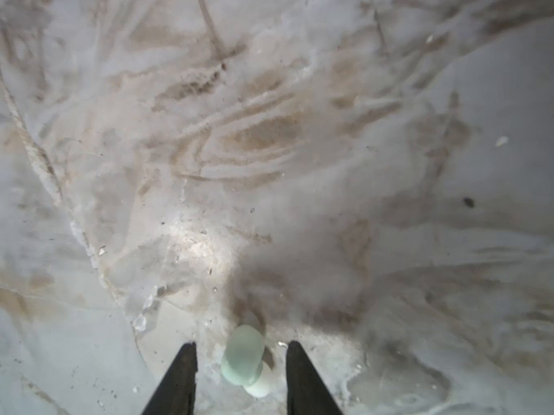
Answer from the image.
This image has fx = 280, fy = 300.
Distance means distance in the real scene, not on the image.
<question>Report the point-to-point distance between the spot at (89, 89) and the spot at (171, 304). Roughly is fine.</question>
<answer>0.09 meters.</answer>
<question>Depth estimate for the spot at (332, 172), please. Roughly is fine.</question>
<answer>0.10 meters.</answer>
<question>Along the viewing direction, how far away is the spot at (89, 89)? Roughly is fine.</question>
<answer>0.10 meters.</answer>
